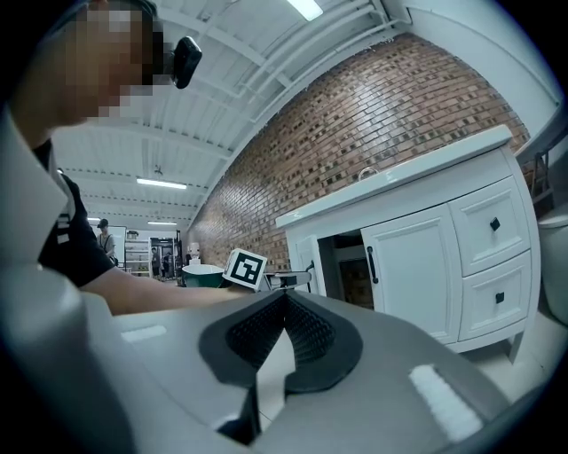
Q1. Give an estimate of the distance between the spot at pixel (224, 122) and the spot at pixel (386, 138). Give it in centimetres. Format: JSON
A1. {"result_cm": 235}

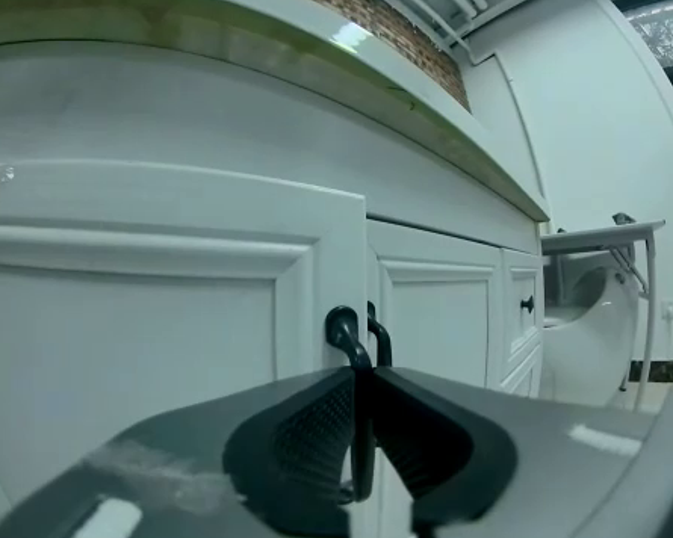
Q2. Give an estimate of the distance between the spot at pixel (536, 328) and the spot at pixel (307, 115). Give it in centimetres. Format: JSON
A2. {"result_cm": 63}

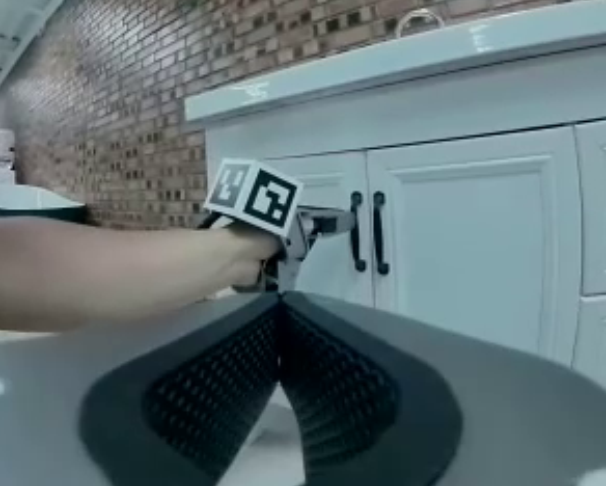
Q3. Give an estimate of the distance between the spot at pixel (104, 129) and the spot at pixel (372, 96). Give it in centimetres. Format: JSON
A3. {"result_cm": 195}

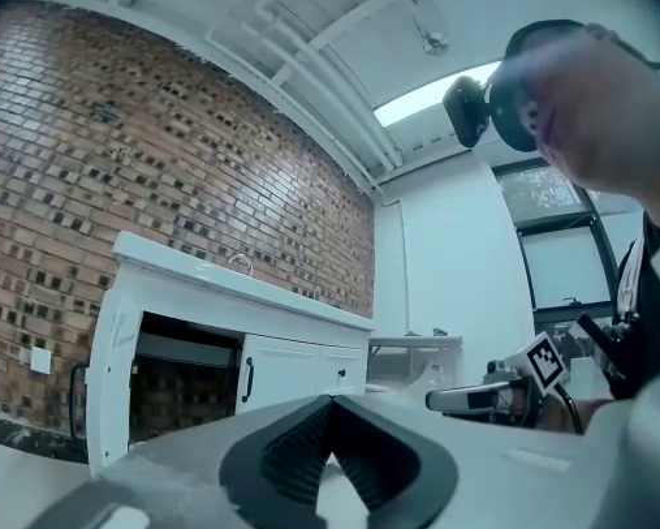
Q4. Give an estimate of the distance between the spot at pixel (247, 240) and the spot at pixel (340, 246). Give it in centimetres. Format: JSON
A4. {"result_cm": 83}

